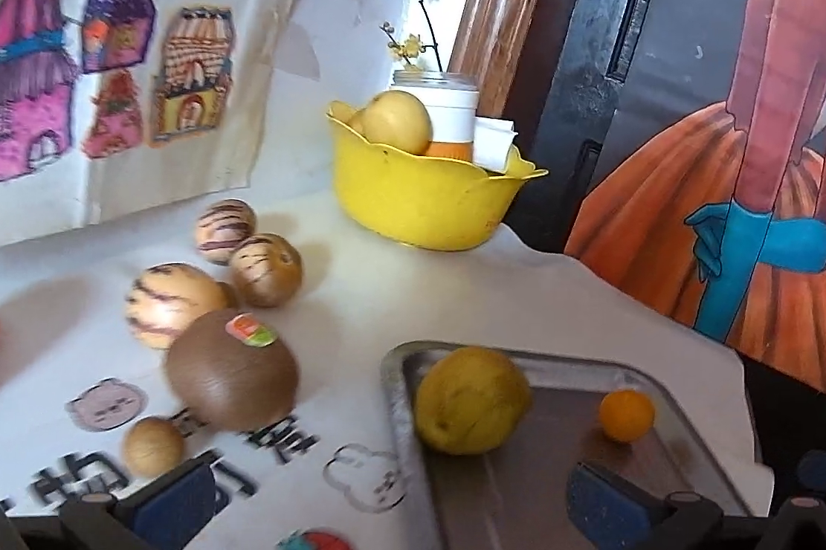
Question: depth from camera for the metal tray
Answer: 23.1 cm

Question: How far off is the yellow bowl from whoever took this picture?
Answer: 45.3 cm

Question: What does the lemon near column 473, row 398 measure across?
Answer: 5.1 cm

